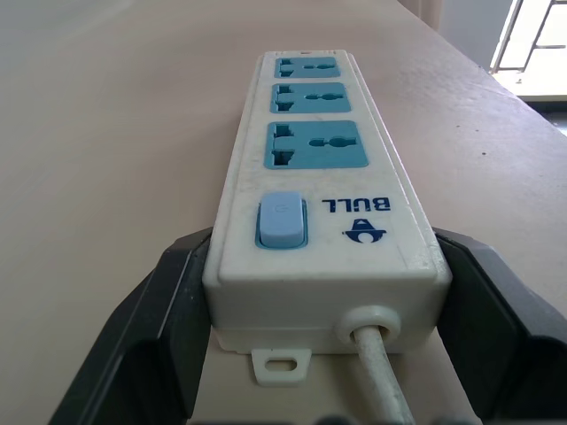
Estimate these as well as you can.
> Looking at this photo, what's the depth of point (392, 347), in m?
approx. 0.092 meters
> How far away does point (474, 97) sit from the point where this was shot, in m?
approx. 0.226 meters
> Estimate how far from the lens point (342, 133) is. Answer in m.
approx. 0.125 meters
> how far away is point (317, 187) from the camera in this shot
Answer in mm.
approx. 100 millimeters
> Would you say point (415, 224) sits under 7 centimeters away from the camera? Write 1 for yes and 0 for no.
0
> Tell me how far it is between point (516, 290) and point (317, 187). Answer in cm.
approx. 5.4 centimeters
